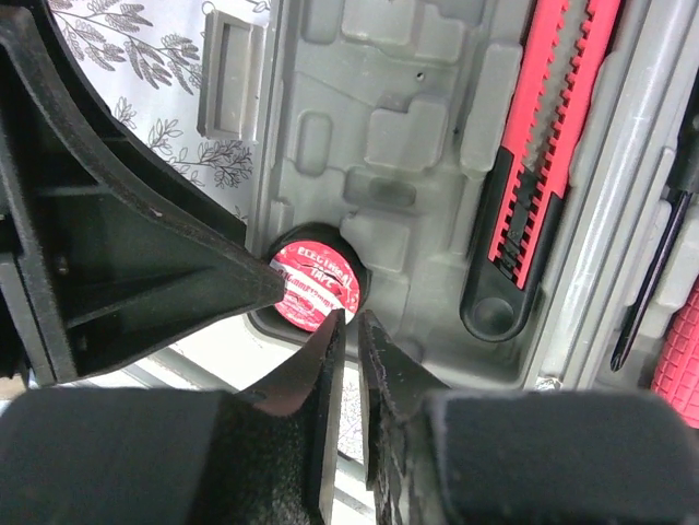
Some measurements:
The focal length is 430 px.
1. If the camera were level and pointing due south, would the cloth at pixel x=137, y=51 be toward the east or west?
East
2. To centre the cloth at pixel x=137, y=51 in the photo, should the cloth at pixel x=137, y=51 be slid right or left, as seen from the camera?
Right
